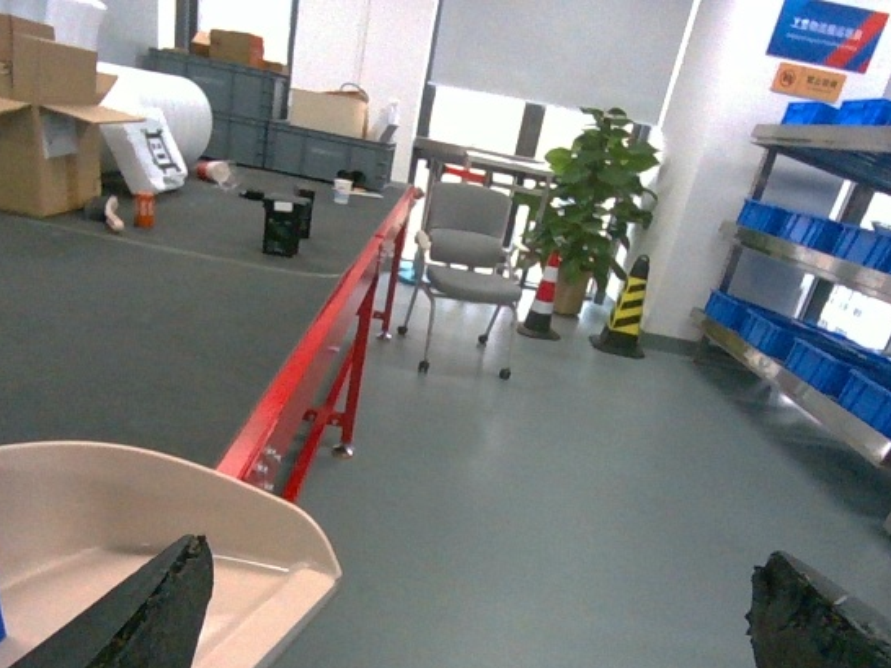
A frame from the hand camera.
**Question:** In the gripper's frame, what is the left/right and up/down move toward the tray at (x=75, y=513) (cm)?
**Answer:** Go 18.6 cm left and 14.4 cm down.

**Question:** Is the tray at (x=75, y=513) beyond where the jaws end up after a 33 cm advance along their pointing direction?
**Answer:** no

